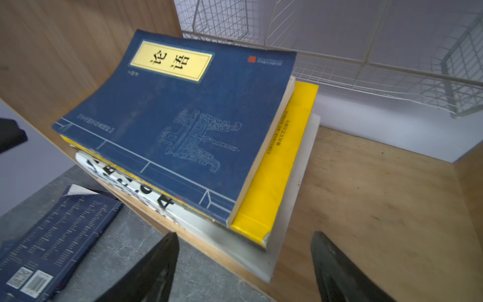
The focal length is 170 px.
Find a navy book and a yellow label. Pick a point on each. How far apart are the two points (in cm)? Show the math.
Navy book: pixel (180, 118), depth ≈ 13.7 cm
Yellow label: pixel (168, 60), depth ≈ 17.1 cm
Difference in the image plane ≈ 6.5 cm
Depth difference = 17.1 - 13.7 = 3.4 cm
Straight-line distance = √(difference in the image plane² + depth difference²) = √(6.5² + 3.4²) = 7.3 cm
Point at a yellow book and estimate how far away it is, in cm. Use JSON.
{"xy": [253, 220], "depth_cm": 9.8}
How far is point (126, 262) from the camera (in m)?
0.335
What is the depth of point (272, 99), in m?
0.128
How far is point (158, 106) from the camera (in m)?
0.149
